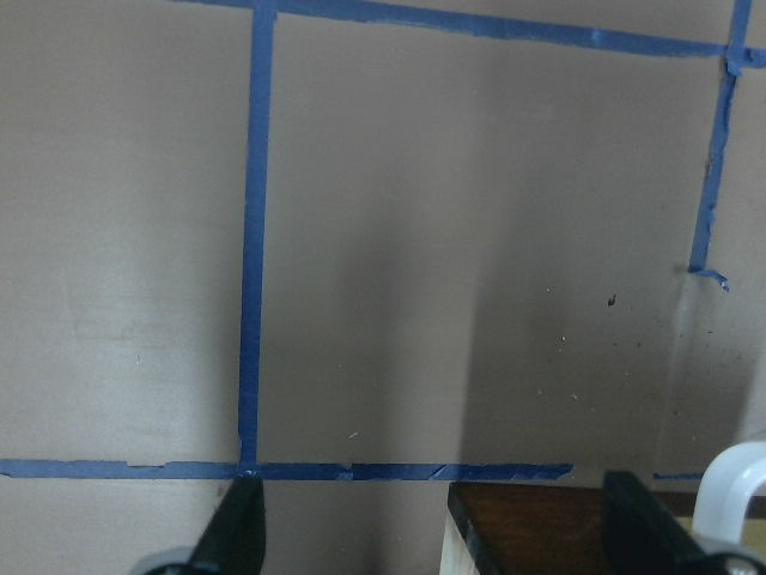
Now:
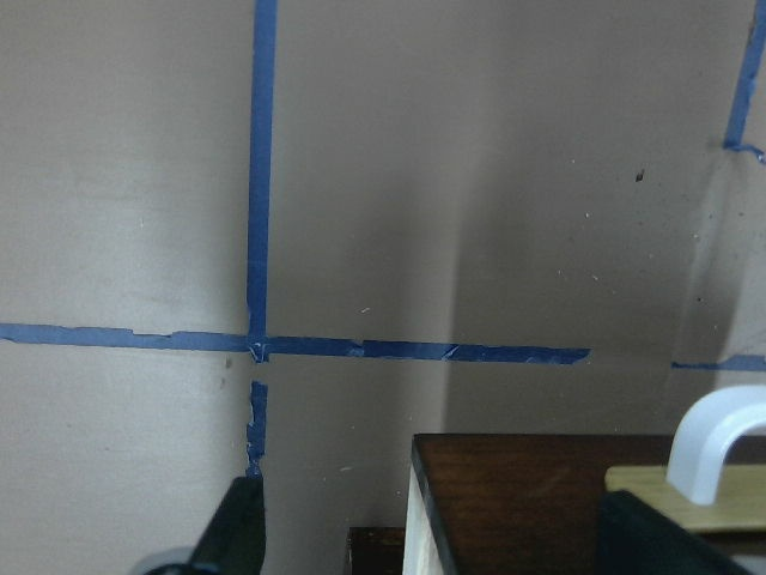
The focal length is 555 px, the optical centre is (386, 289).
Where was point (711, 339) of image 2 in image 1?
[690, 450]
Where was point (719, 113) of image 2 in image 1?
[683, 241]
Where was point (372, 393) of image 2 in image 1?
[362, 515]
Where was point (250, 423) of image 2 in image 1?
hidden
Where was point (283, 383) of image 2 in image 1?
[273, 509]
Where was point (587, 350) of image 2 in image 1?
[570, 465]
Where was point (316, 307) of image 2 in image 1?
[306, 433]
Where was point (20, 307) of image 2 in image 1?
[18, 443]
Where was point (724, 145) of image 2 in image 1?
[690, 270]
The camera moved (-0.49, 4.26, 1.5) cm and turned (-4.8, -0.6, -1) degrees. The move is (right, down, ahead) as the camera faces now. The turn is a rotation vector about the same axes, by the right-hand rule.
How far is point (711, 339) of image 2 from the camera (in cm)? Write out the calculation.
In image 1: (690, 450)
Lens distortion: small
Corrected for the turn = (690, 450) rotated by (4.8, 0.6, 1) degrees = (689, 407)
Disparity in y = 407 - 339 = 68 px
Pixels from centre = 407 - 289 = 118 px
Depth = (focal length * move down - pixels from centre * move ahead) / disparity = (555 * 4.26 - 118 * 1.5) / 68 = (2364.3 - 177) / 68 = 2187.3 / 68 = 32.2 cm
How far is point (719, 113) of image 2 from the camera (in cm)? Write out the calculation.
In image 1: (683, 241)
Lens distortion: small
Corrected for the turn = (683, 241) rotated by (4.8, 0.6, 1) degrees = (695, 199)
Disparity in y = 199 - 113 = 86 px
Pixels from centre = 199 - 289 = -90 px
Depth = (focal length * move down - pixels from centre * move ahead) / disparity = (555 * 4.26 - (-90) * 1.5) / 86 = (2364.3 - (-135)) / 86 = 2499.3 / 86 = 29.1 cm
